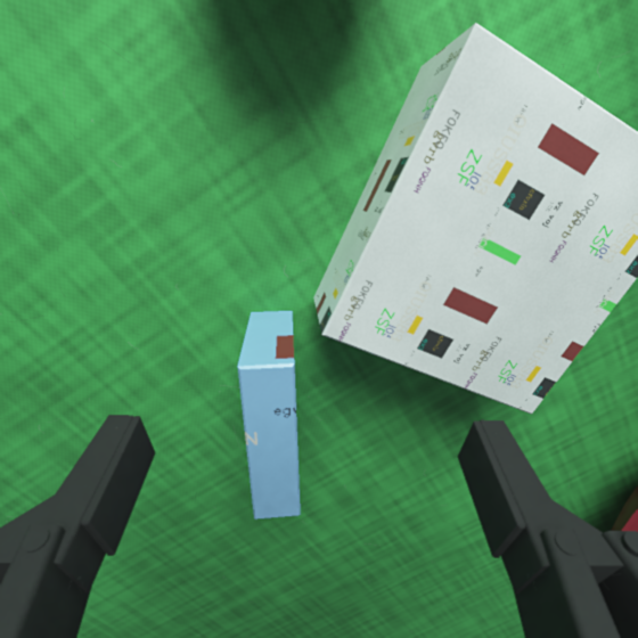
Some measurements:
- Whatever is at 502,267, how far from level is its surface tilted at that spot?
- 0 deg.
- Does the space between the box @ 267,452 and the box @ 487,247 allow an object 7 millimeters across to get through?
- Yes.
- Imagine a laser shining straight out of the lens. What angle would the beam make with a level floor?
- 67 deg.
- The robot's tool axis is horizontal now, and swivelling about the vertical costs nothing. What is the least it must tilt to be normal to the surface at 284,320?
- 0 deg.
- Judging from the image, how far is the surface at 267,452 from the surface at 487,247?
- 111 millimeters.
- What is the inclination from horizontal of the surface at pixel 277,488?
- 0 deg.
